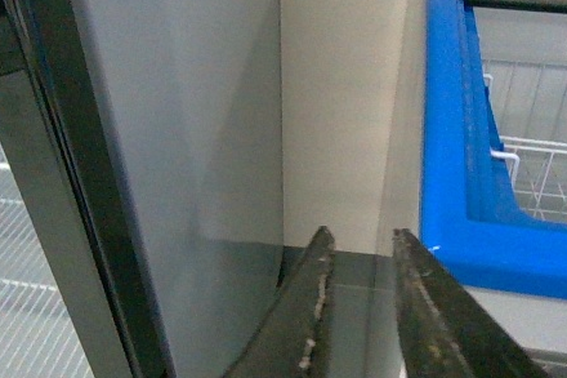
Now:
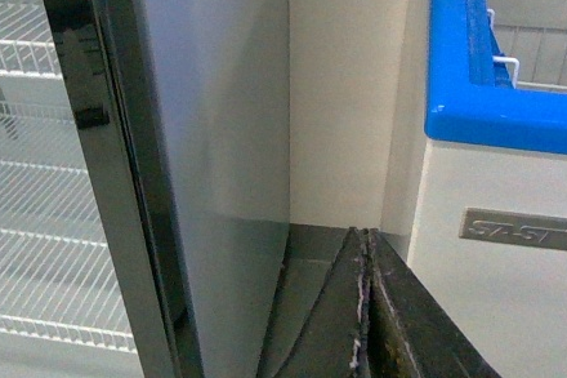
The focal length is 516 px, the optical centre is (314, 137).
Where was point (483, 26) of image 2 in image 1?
[481, 118]
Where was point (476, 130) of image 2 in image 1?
[473, 276]
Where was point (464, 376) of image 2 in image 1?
on the gripper
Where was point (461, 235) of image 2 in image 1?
hidden
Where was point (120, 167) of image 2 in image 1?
[95, 281]
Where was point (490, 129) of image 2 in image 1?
[488, 275]
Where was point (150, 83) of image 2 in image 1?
[124, 194]
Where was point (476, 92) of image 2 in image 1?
[473, 231]
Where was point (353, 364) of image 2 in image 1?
on the gripper
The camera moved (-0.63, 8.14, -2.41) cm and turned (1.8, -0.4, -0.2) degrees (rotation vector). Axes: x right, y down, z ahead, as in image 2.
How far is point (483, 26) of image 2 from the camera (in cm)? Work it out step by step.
Same point in image 1: (481, 118)
Lens distortion: small
With the camera's turn undone = (481, 118) rotated by (-1.8, 0.4, 0.2) degrees = (485, 135)
Shift in y = 135 - 26 = 109 px
Pixels from centre = 135 - 137 = -2 px
Depth = (focal length * move down - pixels from centre * move ahead) / shift = (516 * 8.14 - (-2) * (-2.41)) / 109 = (4200.24 - 4.82) / 109 = 4195.42 / 109 = 38.5 cm
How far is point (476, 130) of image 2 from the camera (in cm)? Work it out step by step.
Same point in image 1: (473, 276)
Lens distortion: small
With the camera's turn undone = (473, 276) rotated by (-1.8, 0.4, 0.2) degrees = (478, 294)
Shift in y = 294 - 130 = 164 px
Pixels from centre = 294 - 137 = 157 px
Depth = (focal length * move down - pixels from centre * move ahead) / shift = (516 * 8.14 - 157 * (-2.41)) / 164 = (4200.24 - (-378.37)) / 164 = 4578.61 / 164 = 27.9 cm
